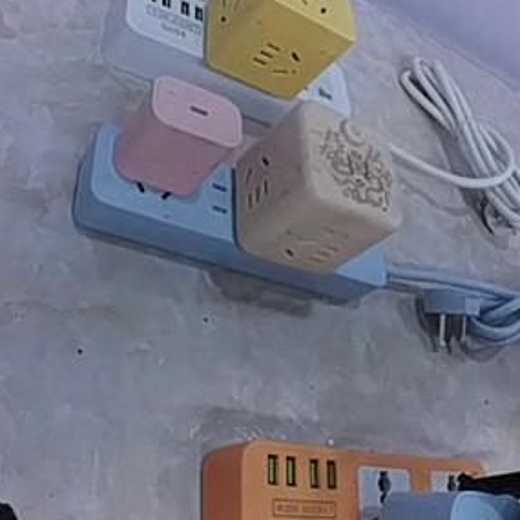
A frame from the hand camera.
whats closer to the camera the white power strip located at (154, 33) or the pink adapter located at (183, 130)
the pink adapter
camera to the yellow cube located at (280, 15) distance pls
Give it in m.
0.312 meters
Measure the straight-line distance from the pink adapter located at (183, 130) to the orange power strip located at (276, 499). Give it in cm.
15.3 centimeters
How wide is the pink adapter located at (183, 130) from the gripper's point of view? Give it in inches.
1.7 inches
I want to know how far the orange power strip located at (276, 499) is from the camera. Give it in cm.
24.2 centimeters
